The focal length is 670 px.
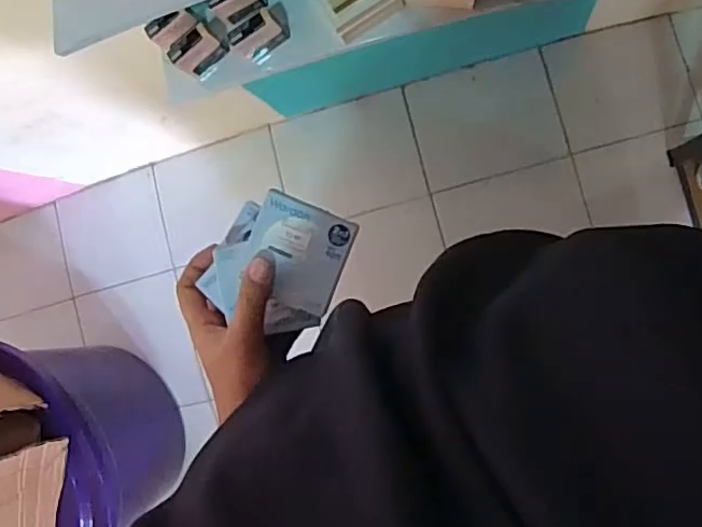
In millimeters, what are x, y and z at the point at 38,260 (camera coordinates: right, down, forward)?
(-782, 10, 1515)

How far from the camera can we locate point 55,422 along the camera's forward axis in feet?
3.343

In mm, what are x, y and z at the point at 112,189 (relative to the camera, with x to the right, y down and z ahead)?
(-570, -161, 1492)

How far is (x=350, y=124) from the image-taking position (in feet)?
4.519

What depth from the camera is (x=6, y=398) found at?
37.79 inches

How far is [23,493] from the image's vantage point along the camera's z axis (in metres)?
0.928

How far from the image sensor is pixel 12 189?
1493mm

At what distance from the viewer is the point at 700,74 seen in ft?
3.988

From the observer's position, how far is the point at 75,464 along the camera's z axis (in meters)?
1.025

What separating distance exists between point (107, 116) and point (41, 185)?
0.507 m

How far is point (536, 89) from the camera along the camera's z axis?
1.290 meters

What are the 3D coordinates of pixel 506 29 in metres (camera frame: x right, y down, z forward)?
(0.312, -0.483, 1.281)

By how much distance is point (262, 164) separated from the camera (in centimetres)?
141.1
